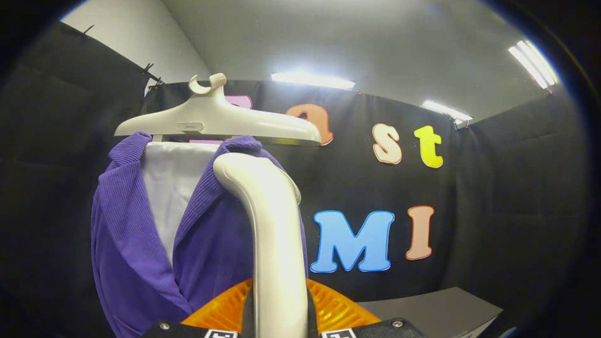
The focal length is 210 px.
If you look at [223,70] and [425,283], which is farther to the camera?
[223,70]

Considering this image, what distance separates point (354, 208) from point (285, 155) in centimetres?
38.2

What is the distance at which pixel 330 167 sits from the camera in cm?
87.7

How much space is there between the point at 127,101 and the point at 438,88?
3.42 m

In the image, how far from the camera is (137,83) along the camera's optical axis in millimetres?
753

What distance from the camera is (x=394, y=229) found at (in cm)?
82.4

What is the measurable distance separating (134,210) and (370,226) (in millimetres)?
826

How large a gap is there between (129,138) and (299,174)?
669 mm

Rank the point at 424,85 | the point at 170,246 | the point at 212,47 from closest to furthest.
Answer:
the point at 170,246, the point at 212,47, the point at 424,85

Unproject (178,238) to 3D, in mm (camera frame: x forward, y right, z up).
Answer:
(212, -152, -97)

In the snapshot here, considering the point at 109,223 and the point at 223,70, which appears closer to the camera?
the point at 109,223

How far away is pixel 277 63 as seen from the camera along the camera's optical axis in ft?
7.69

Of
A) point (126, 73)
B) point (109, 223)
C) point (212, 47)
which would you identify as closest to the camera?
point (109, 223)

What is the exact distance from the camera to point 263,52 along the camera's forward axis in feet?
6.95

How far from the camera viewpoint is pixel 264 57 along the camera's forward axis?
2.20m

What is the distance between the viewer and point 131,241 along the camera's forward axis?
0.18 meters

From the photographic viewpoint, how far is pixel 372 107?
1.00 meters

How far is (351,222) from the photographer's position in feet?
2.67

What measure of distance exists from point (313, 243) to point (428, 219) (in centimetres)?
59.1

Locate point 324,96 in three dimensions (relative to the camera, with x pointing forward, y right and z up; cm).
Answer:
(98.4, 12.6, 41.7)

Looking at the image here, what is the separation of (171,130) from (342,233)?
73.3 centimetres

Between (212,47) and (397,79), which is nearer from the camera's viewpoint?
(212,47)

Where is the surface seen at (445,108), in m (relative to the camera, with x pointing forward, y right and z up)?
(2.756, 2.470, 1.243)
